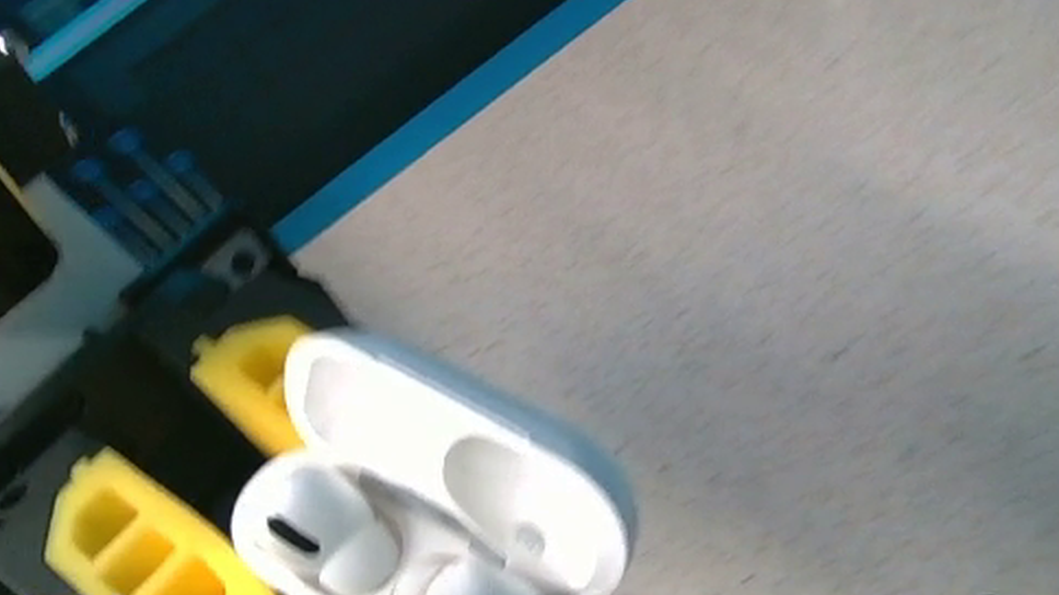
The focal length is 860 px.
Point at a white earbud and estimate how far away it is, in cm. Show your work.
Location: (329, 534)
Edge pixels: (287, 490), (380, 583)
Span in the image = √((380 − 287)² + (583 − 490)²) = 132 px
True span ≈ 1.9 cm
Depth = focal length × true span / span in the image = 860 × 1.9 / 132 = 12.4 cm
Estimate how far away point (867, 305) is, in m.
0.443
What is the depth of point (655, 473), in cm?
43.7
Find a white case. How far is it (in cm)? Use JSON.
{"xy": [460, 469], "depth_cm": 11.8}
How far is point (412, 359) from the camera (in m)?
0.123
